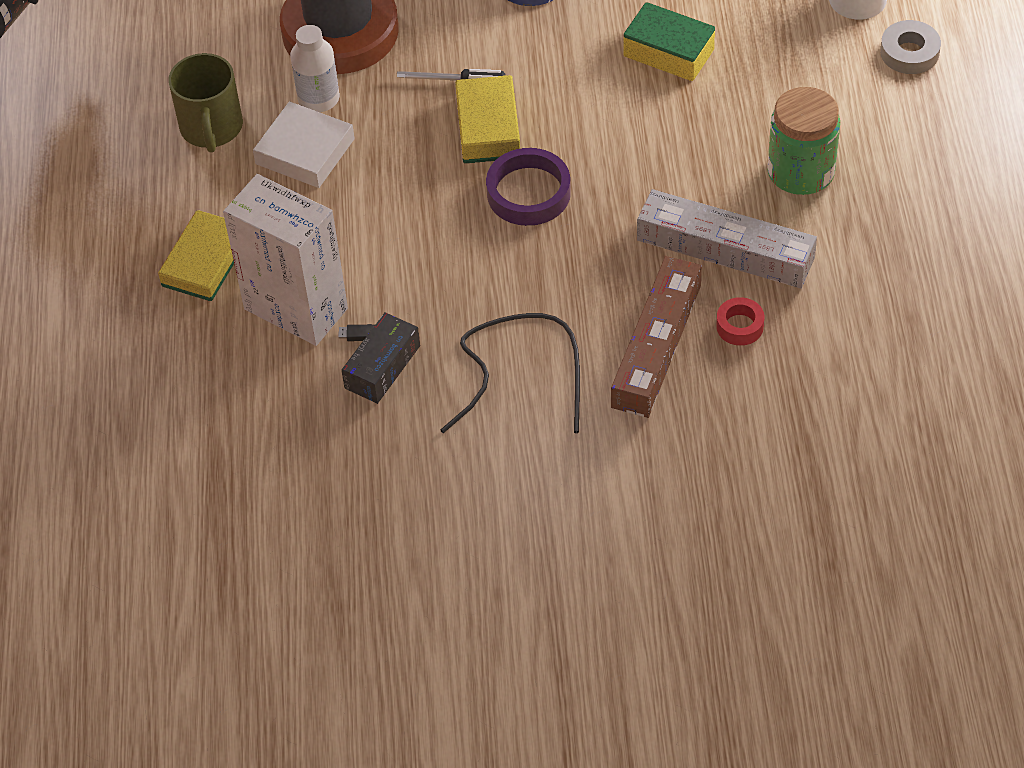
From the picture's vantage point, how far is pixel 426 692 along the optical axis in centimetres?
232.9

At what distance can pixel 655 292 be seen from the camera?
255.8cm

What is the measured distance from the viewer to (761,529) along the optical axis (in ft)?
7.949

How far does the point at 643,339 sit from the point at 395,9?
0.578 meters

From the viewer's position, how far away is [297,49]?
272.0 centimetres

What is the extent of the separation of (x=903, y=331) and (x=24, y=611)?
978mm

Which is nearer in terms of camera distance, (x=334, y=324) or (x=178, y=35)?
(x=334, y=324)

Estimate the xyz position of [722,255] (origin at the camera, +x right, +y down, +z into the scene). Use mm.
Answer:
(233, -142, 2609)

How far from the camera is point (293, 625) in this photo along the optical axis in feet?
7.805

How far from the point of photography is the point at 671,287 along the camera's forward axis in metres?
2.561

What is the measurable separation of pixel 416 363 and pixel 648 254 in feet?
0.963

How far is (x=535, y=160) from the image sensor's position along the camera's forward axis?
2.706 m

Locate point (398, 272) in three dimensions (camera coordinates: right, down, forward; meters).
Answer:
(-0.127, -0.125, 2.637)

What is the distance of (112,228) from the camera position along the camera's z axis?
8.828 ft

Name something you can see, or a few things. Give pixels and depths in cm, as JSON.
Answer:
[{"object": "sponge", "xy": [199, 258], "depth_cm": 262.8}]

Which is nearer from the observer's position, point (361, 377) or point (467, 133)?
point (361, 377)

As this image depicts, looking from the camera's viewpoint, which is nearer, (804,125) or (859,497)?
(859,497)

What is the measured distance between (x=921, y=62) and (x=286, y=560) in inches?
38.03
